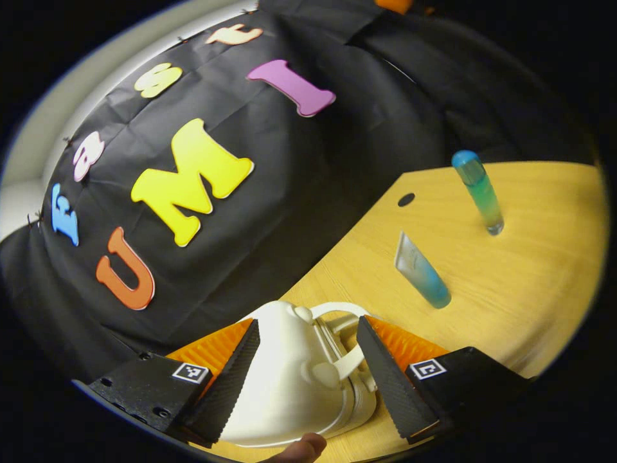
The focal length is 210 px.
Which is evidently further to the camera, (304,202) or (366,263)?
(304,202)

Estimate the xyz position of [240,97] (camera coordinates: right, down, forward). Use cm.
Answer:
(-20.2, -45.5, 46.6)

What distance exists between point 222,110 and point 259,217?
384 millimetres

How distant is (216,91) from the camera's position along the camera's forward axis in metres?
0.451

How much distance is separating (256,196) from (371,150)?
1.242 ft

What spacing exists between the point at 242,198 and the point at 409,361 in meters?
0.529

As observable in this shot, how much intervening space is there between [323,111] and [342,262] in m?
0.496

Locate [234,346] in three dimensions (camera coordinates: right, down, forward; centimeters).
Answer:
(-4.3, 7.5, 9.6)

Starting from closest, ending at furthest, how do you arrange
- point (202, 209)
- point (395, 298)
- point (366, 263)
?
point (395, 298) < point (366, 263) < point (202, 209)

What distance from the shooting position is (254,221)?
53.5 centimetres

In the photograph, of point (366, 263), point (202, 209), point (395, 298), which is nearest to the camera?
point (395, 298)

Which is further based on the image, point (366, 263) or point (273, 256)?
point (273, 256)

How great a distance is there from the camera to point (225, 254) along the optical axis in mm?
537

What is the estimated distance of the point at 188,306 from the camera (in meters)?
0.539

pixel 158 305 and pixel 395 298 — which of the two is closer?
pixel 395 298

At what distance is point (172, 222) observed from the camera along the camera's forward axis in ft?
1.628

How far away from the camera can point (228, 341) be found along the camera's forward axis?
0.098 metres

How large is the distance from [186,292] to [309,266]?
39.8cm

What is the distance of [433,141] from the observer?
0.554 meters

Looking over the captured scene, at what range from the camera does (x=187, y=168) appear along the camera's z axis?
47.9cm

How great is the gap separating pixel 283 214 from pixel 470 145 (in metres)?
0.733

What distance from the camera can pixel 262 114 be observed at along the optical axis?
1.601 feet

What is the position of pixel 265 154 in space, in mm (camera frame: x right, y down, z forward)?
(-117, -235, 511)
